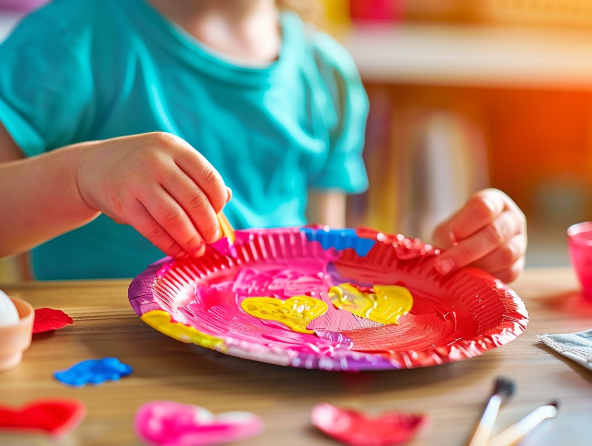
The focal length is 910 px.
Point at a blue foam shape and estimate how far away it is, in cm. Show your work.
Position in the image: (93, 372)
Edge pixels: (54, 377), (130, 366)
Size in pixels = √((130 − 54)² + (377 − 366)²) = 77 px
True size ≈ 4.0 cm
Depth = focal length × true size / size in pixels = 910 × 4.0 / 77 = 47.3 cm
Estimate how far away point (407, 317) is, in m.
0.56
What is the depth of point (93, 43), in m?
0.76
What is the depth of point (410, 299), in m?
0.59
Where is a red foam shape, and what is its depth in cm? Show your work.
Position in the image: (367, 425)
Edge pixels: (313, 420), (423, 426)
Size in pixels = √((423 − 313)² + (426 − 420)²) = 110 px
True size ≈ 5.3 cm
Depth = focal length × true size / size in pixels = 910 × 5.3 / 110 = 43.8 cm
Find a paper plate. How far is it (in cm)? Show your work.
Position in the image: (306, 313)
Edge pixels: (131, 290), (525, 313)
Size in pixels = √((525 − 131)² + (313 − 290)²) = 395 px
True size ≈ 24.7 cm
Depth = focal length × true size / size in pixels = 910 × 24.7 / 395 = 56.9 cm
